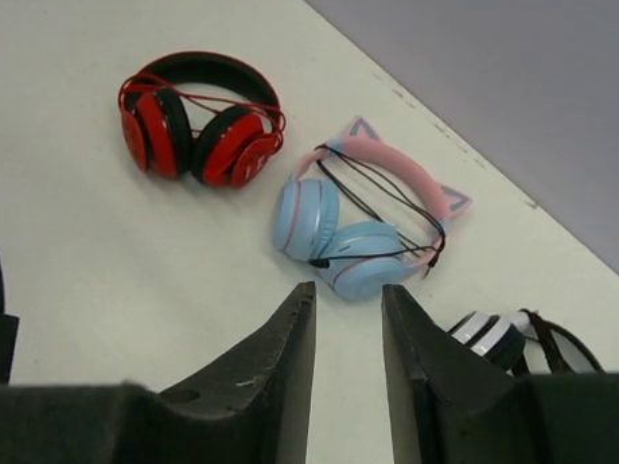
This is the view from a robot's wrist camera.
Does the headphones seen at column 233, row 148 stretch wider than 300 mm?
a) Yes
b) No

b

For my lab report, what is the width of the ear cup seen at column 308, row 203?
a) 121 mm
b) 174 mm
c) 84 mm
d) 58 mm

d

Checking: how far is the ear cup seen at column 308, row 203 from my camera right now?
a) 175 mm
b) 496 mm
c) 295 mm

b

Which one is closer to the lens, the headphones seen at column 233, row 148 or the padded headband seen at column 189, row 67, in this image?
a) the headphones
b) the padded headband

a

